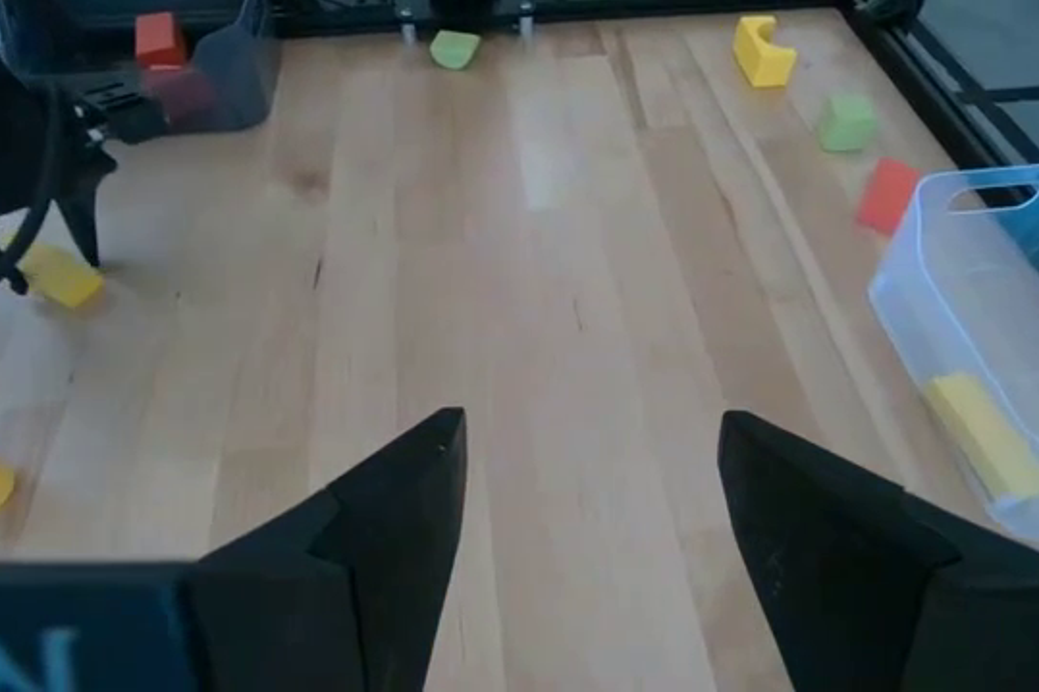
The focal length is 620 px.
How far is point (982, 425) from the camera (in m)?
0.330
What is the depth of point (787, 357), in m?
0.381
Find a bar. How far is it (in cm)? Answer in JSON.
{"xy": [62, 278], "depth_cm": 38.6}
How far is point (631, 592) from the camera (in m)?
0.301
